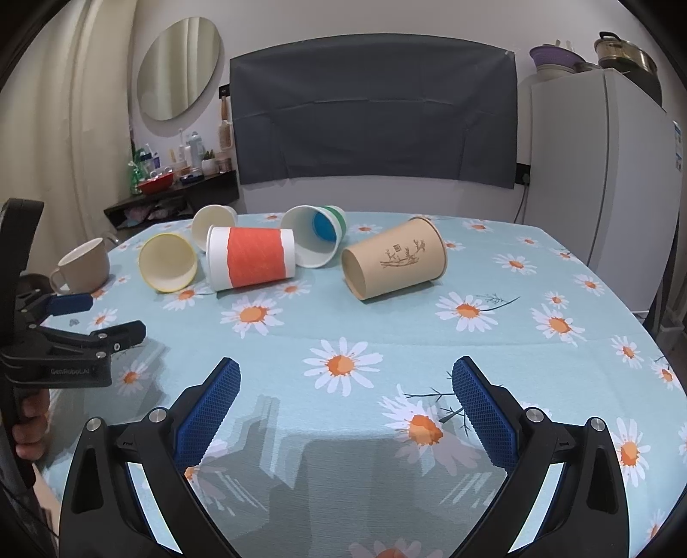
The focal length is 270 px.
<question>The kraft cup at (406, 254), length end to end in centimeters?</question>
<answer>10.1</answer>
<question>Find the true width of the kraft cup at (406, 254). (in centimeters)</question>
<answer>5.6</answer>
